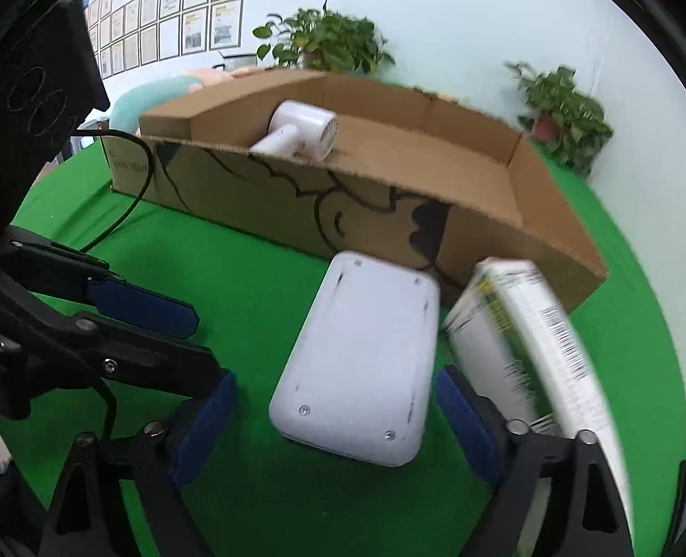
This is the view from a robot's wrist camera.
1. green-and-white carton visible?
Yes
2. Locate a cardboard box and estimate the distance from the camera (millimetres).
x=380, y=213, 152 mm
